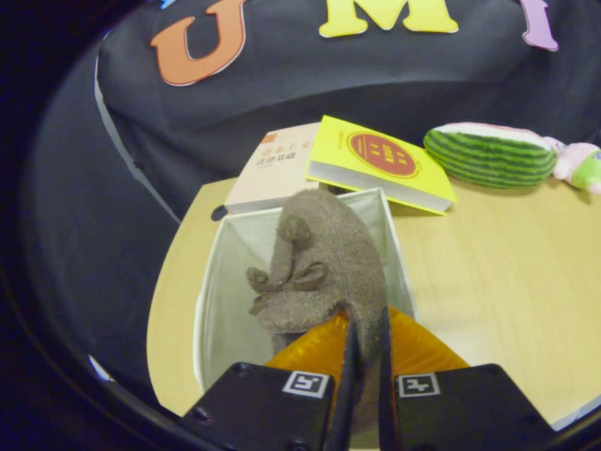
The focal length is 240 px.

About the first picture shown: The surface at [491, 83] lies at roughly 38.8 centimeters from the camera.
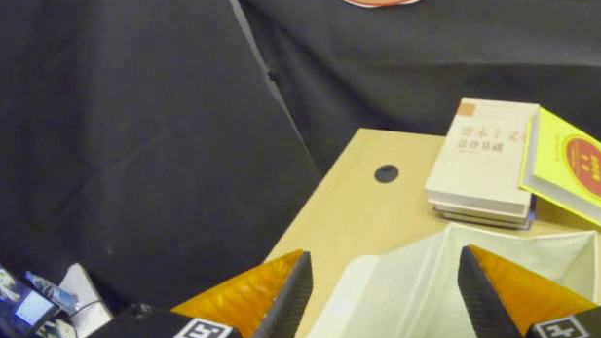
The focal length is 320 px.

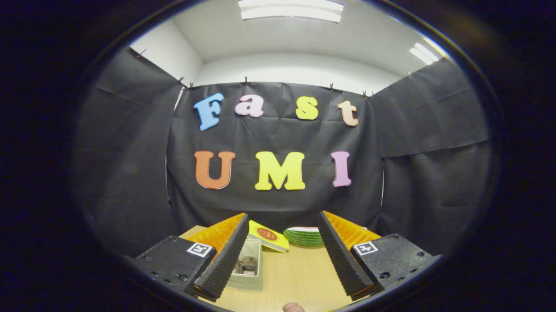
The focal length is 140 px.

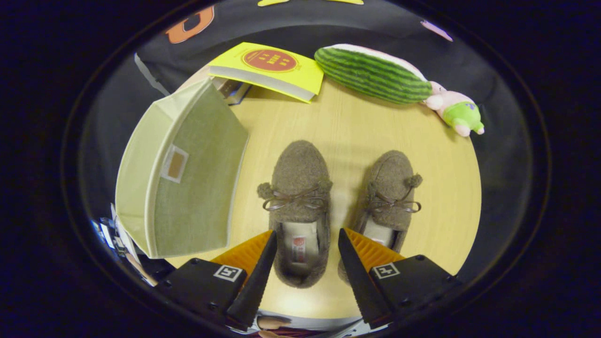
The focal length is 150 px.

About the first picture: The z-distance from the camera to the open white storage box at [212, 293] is 22.2 centimeters.
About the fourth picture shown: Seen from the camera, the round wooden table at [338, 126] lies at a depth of 28.6 centimeters.
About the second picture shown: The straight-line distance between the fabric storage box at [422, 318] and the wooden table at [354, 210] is 35.6 centimeters.
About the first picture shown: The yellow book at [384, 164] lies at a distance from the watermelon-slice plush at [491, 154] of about 19.8 centimeters.
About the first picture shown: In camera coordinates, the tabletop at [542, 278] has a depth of 21.8 centimeters.
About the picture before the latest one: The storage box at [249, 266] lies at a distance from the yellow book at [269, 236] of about 25.9 centimeters.
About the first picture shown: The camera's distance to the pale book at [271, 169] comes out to 42.4 centimeters.
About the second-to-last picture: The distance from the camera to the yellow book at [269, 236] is 67.0 centimeters.
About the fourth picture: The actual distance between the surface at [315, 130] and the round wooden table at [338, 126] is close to 4.6 centimeters.
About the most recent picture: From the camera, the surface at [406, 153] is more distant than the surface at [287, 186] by 7.2 centimeters.
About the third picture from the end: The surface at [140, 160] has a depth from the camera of 77.5 centimeters.
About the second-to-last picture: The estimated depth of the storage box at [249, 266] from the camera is 41.9 centimeters.
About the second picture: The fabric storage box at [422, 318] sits 29.0 centimeters from the camera.
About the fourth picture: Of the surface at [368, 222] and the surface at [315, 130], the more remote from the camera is the surface at [315, 130].
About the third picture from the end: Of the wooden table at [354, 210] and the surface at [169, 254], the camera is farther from the surface at [169, 254].
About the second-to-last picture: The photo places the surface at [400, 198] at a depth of 82.1 centimeters.
